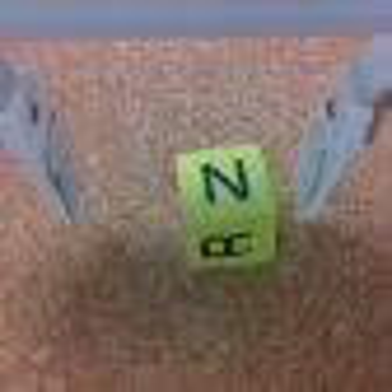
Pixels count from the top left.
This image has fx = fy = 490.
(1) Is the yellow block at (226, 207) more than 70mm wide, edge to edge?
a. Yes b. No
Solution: b.
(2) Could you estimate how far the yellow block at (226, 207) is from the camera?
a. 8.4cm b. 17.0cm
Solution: b.
